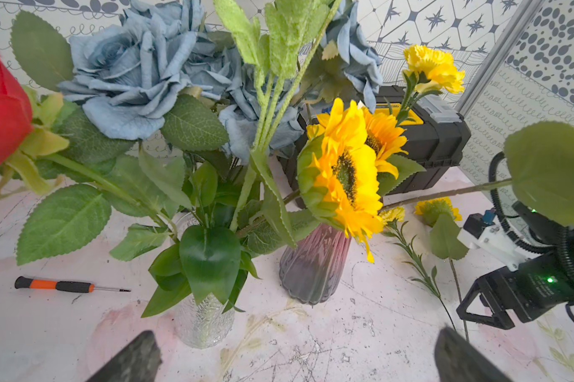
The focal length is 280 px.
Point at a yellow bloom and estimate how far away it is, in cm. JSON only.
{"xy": [433, 63], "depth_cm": 29.0}
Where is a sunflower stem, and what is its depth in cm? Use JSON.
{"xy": [497, 184], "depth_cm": 21.6}
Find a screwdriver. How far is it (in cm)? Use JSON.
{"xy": [81, 287], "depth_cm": 40.4}
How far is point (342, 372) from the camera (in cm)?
41.2
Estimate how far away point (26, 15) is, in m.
0.171
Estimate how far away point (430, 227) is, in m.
0.658
